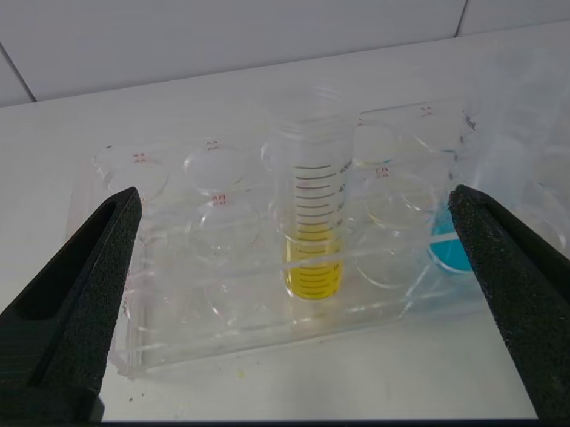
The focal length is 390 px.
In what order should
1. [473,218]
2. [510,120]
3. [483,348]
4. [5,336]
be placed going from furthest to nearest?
[483,348] → [510,120] → [473,218] → [5,336]

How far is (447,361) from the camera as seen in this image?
0.20 m

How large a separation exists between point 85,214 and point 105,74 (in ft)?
0.49

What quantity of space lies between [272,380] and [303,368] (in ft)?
0.05

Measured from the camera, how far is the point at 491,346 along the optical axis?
0.665 ft

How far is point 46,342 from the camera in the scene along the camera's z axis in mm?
64

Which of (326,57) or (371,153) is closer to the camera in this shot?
(371,153)

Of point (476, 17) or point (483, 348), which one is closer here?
point (483, 348)

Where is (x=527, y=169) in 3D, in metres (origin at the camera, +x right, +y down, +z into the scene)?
(0.096, -0.018, 0.159)

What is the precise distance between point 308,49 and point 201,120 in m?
0.13

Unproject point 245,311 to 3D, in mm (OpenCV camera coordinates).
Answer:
(-22, 54, 213)

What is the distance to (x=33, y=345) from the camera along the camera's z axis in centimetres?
6.4

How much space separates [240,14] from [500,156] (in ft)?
0.84

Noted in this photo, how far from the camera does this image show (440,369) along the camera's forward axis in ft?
0.64

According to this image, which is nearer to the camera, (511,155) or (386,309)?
(511,155)

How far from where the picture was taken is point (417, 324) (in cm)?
21.0

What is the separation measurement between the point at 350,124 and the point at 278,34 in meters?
0.11

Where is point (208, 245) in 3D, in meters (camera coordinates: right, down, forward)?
(-0.048, 0.020, 0.241)

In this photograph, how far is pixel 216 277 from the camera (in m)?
0.22

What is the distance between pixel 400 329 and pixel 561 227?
0.12m

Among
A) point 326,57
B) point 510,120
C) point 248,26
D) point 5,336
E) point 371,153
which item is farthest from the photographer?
point 326,57

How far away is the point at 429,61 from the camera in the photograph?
35.8cm

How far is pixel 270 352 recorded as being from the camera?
0.662ft
